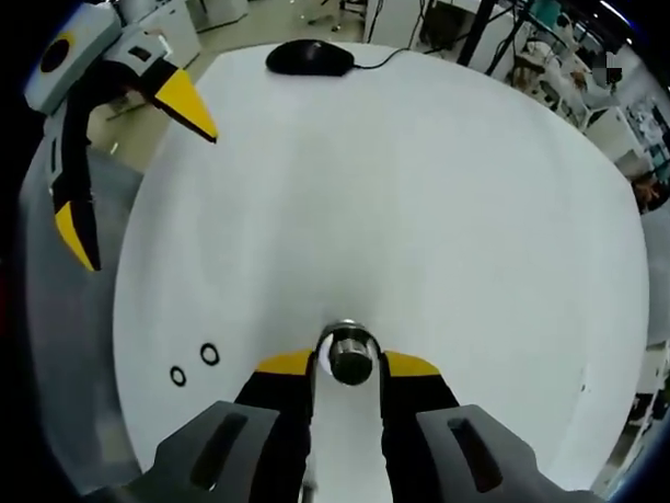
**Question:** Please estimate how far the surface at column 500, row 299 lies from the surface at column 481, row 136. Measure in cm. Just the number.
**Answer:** 17.8

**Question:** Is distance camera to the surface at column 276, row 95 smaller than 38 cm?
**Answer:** yes

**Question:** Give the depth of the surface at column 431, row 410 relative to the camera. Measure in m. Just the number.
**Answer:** 0.057

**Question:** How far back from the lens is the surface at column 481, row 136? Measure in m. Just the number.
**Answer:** 0.200

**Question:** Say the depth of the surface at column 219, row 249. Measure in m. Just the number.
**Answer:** 0.171

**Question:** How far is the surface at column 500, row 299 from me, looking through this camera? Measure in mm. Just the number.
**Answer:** 160

